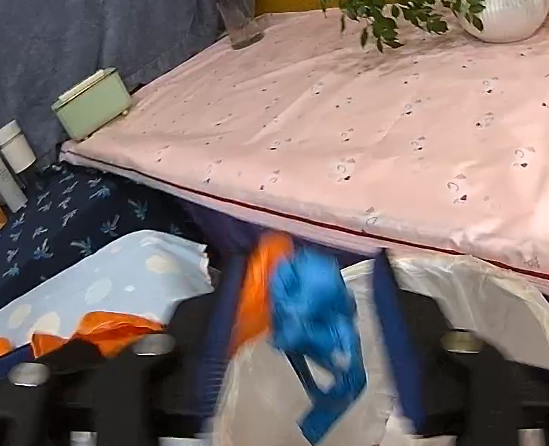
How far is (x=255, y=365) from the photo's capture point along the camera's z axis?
1.096ft

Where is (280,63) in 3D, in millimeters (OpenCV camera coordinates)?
(10, -332, 840)

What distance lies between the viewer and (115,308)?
0.472 meters

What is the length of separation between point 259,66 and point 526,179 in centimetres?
68.5

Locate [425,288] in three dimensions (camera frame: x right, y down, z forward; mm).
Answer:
(127, 59, 344)

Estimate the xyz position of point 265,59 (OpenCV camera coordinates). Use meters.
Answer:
(-0.022, -0.364, 0.900)

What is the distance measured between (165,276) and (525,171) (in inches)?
15.92

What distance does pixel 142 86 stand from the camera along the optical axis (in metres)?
1.181

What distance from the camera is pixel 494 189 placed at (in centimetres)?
32.6

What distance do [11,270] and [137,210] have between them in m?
0.320

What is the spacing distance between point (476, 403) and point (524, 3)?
1.988 feet

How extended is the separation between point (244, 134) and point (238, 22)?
0.621 m

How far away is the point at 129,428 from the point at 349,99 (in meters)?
0.566

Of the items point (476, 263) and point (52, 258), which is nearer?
point (476, 263)

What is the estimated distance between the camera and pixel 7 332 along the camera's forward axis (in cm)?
51.6

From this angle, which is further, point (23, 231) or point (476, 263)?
point (23, 231)

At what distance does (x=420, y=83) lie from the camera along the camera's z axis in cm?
52.8

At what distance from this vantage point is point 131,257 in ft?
1.805

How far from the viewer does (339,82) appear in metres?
0.628

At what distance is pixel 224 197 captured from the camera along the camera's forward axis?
514 millimetres

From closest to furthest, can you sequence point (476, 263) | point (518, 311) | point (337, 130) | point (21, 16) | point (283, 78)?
point (518, 311) → point (476, 263) → point (337, 130) → point (283, 78) → point (21, 16)

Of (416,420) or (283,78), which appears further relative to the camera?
(283,78)

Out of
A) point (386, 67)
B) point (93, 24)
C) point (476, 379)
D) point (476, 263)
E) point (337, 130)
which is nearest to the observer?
point (476, 379)
